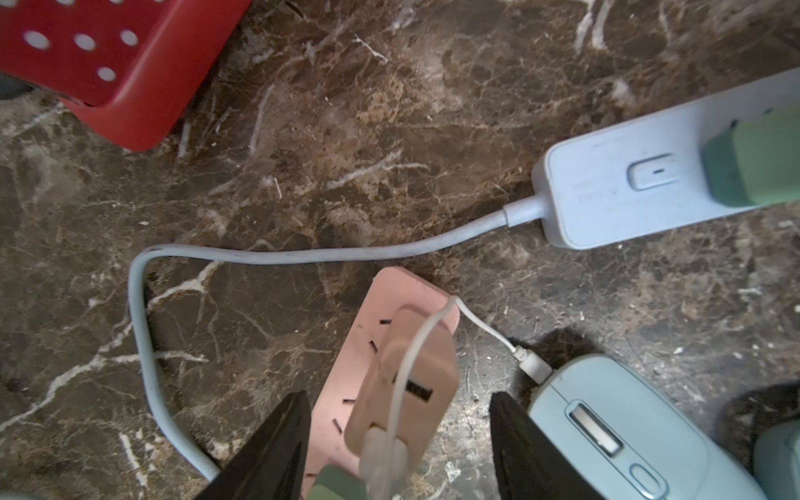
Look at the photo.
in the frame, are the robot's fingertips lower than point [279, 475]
No

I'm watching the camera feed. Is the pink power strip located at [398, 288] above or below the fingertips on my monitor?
Above

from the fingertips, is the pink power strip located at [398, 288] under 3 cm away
No

